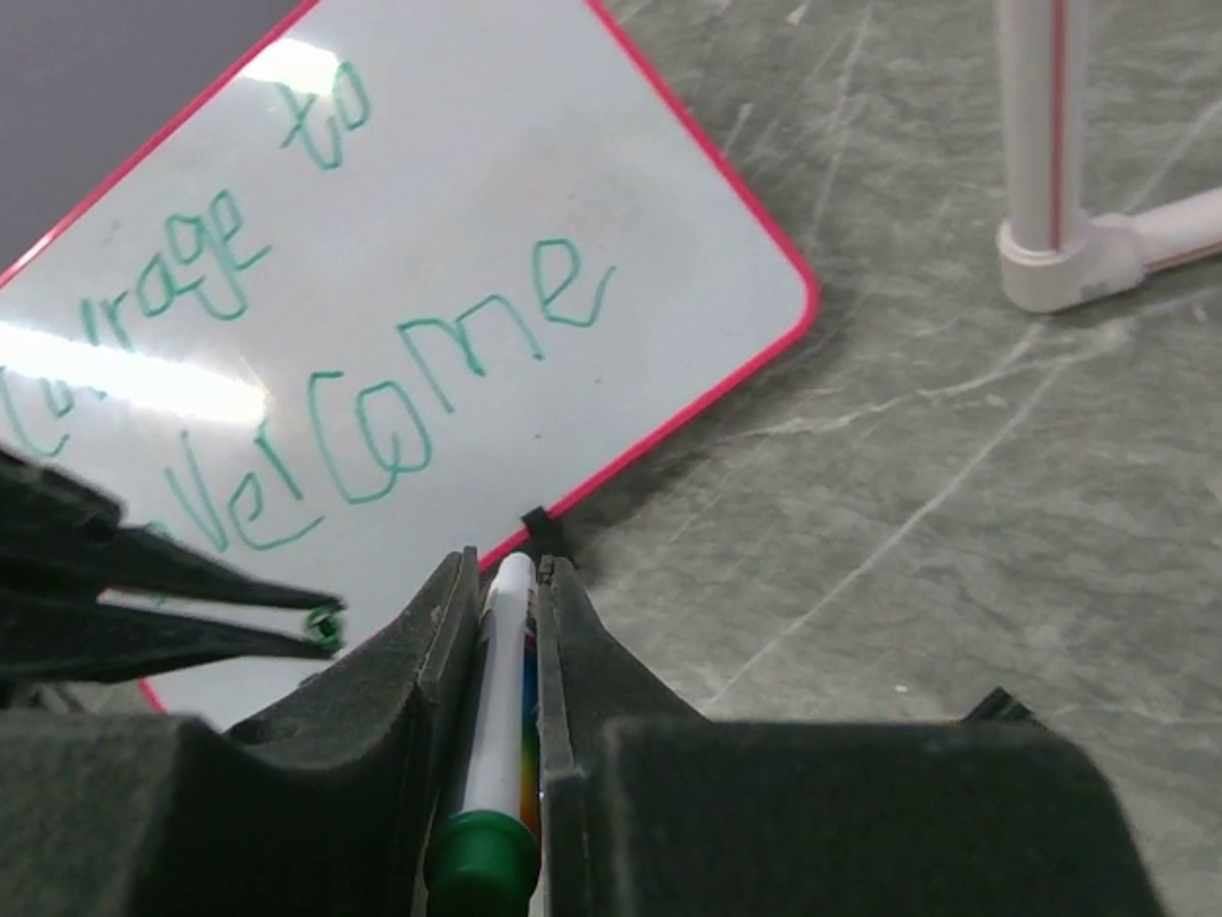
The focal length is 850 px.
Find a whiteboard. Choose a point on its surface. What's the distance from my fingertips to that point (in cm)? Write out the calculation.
Where the fingertips would meet: at (510, 572), depth ~ 14.9 cm
Whiteboard: at (433, 268), depth ~ 44.0 cm
Forward = object depth - fingertip depth = 44.0 - 14.9 = 29.1 cm
Right of the fingertips ~ -5.1 cm
Down from the fingertips ~ -12.0 cm
Total distance = sqrt(forward**2 + right**2 + down**2) = sqrt(29.1**2 + (-5.1)**2 + (-12.0)**2) = 31.9 cm
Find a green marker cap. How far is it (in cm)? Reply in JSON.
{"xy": [483, 849], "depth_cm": 7.8}
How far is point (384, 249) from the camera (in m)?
0.444
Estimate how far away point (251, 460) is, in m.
0.460
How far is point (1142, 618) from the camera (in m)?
0.321
